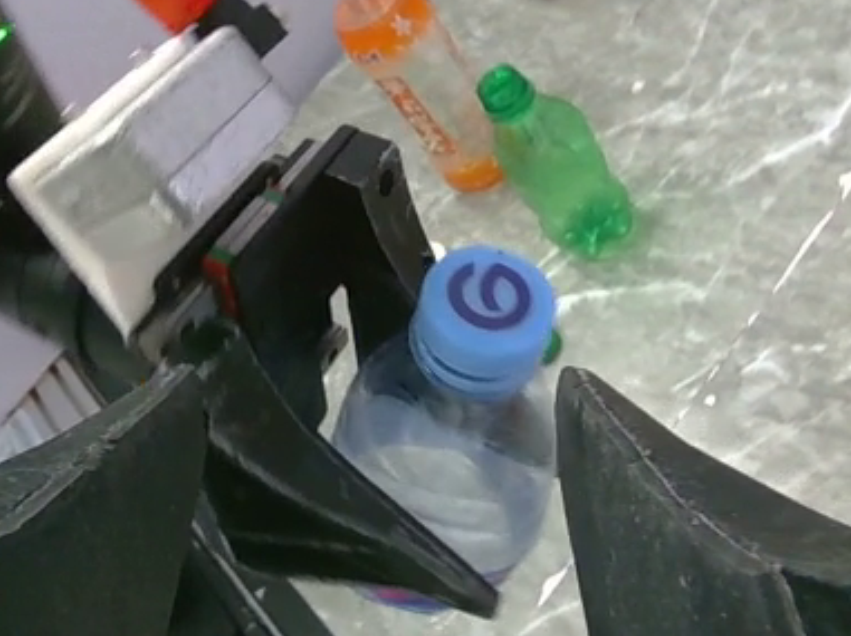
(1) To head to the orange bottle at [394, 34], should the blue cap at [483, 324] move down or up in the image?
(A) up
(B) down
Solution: A
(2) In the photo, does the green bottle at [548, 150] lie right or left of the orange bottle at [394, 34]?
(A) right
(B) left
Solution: A
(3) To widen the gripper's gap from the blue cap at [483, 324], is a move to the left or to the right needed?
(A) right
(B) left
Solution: B
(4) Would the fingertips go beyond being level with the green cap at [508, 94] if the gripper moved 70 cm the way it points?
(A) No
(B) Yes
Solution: B
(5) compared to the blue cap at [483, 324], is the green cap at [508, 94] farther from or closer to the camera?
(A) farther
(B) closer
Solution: A
